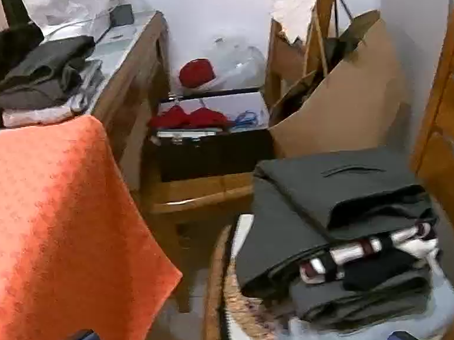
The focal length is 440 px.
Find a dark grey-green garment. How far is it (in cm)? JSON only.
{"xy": [312, 202], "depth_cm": 58.2}
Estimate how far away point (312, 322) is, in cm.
62.4
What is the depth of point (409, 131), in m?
1.065
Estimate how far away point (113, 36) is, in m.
1.046
